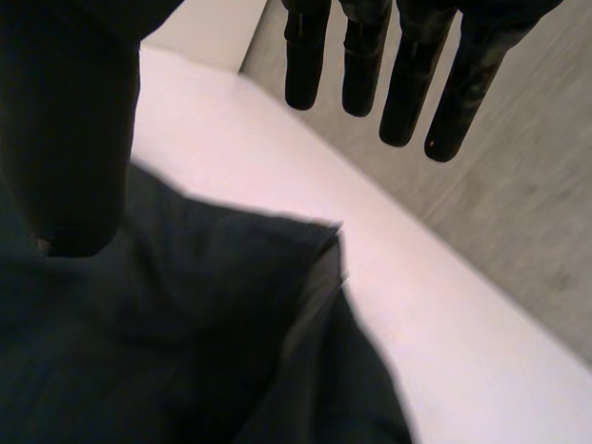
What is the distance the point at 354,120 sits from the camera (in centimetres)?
73.0

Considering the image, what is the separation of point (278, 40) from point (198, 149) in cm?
48.2

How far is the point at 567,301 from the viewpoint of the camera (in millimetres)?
533

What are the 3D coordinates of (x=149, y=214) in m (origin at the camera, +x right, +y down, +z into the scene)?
(-0.129, -0.006, 0.329)

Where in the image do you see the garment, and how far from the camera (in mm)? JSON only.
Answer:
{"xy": [184, 333], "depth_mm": 258}

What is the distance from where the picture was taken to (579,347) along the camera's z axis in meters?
0.530

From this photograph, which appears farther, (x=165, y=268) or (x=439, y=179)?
(x=439, y=179)

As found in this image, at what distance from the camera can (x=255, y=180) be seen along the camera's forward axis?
482 mm

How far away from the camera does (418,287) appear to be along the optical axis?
0.464 metres

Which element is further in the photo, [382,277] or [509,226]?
[509,226]

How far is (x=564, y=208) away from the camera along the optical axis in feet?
1.719

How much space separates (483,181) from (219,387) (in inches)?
20.52

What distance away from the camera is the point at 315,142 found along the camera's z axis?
0.742 meters

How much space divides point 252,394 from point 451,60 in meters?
0.586

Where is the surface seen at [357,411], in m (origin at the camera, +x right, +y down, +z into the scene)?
(0.035, 0.107, 0.213)

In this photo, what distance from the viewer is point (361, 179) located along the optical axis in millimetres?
696

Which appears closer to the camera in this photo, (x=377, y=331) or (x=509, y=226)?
(x=377, y=331)

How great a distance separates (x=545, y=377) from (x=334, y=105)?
0.568 metres
